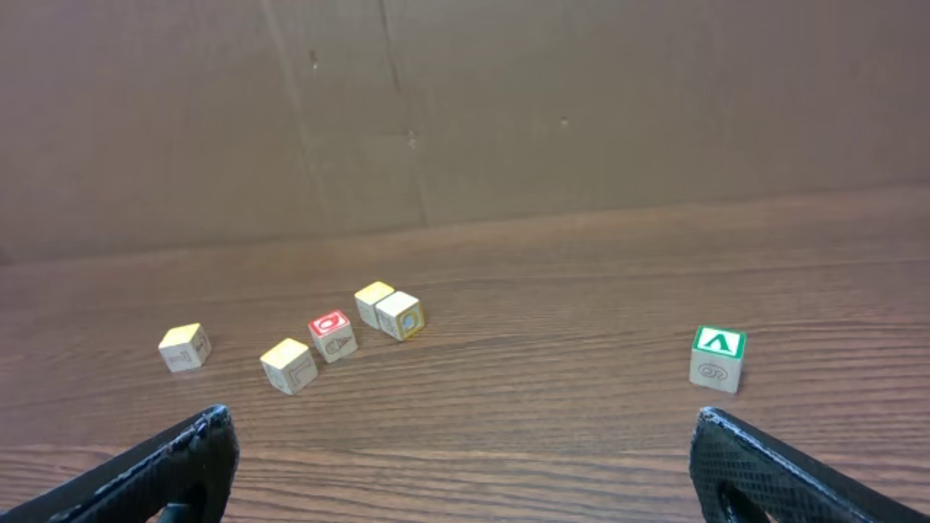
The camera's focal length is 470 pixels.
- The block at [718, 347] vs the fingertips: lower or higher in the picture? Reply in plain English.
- The block at [718, 347] is higher in the picture.
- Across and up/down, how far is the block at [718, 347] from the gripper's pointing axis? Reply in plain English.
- The gripper should go 6.7 in right and 4.4 in down.
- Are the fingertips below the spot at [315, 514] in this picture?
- No.
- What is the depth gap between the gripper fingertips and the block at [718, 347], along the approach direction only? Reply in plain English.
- Approx. 7.4 in.
